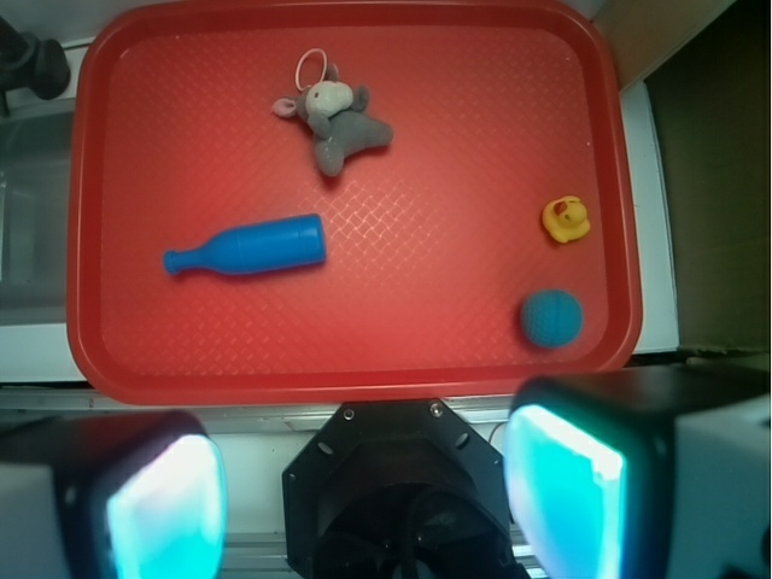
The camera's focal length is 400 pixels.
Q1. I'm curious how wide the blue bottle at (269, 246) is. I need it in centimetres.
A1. ~3.0 centimetres

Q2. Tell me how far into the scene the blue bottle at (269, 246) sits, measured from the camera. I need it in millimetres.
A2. ~252 millimetres

